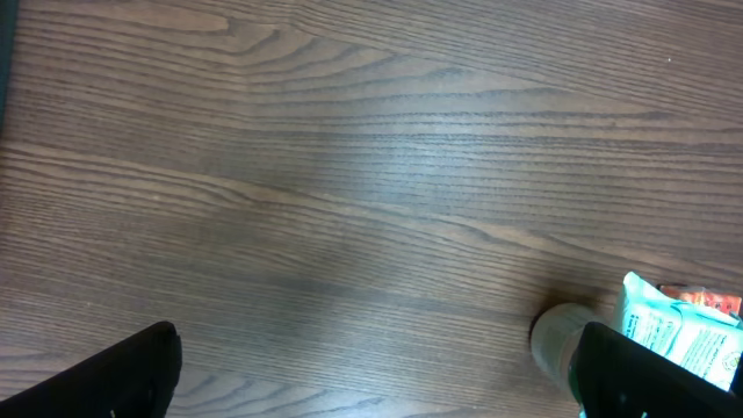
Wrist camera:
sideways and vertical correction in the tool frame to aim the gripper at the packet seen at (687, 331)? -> Right: 7 inches, down: 3 inches.
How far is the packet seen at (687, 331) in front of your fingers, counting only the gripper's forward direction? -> Approximately 4 inches.
